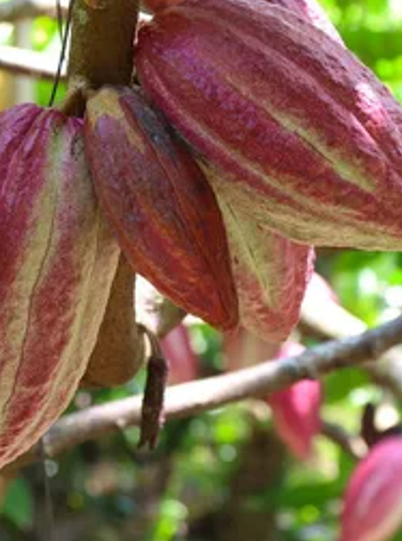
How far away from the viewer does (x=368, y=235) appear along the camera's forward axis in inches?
24.6

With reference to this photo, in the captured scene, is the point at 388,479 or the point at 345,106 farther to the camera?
the point at 388,479

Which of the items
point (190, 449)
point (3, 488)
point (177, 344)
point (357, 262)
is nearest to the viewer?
point (177, 344)

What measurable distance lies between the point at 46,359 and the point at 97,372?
219 millimetres

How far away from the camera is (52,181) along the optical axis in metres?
0.62

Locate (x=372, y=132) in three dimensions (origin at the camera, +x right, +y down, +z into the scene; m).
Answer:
(0.08, -0.06, 0.62)

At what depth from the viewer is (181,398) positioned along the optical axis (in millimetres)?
989

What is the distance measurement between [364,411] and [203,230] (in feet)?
3.89

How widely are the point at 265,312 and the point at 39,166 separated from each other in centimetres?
16

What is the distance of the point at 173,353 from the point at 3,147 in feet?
2.84

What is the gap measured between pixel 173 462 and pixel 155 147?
2.79 m

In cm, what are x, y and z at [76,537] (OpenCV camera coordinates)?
(-28, 60, 308)

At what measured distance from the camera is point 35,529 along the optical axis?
2968 mm

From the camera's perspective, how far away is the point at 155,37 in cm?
64

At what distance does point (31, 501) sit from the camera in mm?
2885

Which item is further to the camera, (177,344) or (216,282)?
(177,344)

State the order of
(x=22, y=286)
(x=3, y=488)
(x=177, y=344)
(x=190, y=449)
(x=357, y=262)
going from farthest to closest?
(x=190, y=449) > (x=357, y=262) > (x=3, y=488) > (x=177, y=344) > (x=22, y=286)

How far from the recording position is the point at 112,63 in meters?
0.68

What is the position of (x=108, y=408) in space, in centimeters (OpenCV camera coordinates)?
(-7, 10, 100)

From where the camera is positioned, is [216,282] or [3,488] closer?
[216,282]

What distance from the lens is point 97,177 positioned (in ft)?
2.01

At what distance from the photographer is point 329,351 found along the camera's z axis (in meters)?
1.06

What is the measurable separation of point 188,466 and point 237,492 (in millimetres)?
683
